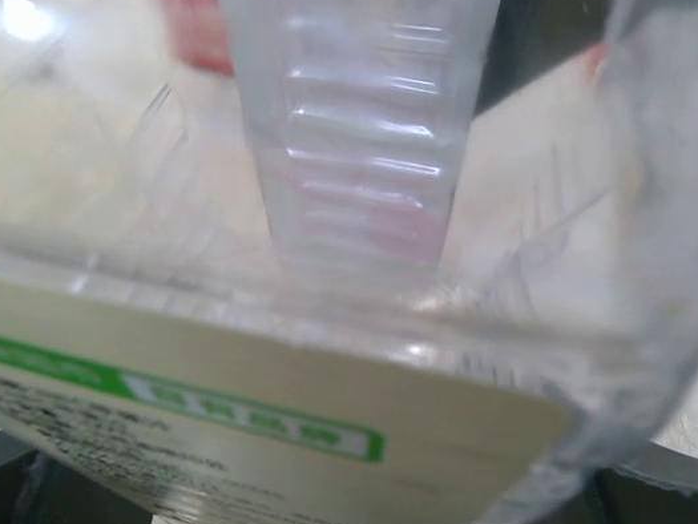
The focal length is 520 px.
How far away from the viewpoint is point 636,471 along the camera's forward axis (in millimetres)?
69

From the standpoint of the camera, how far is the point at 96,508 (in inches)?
3.73

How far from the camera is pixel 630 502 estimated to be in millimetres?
63

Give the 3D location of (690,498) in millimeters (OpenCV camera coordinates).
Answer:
(36, 25, 53)

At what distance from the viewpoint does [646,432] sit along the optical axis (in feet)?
0.591

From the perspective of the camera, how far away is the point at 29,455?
0.079m

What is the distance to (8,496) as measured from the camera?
0.071m

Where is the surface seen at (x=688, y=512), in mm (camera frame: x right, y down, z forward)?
(35, 26, 52)

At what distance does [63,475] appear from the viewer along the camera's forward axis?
0.276ft

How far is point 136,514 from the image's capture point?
0.111 meters

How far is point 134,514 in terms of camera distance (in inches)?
4.37
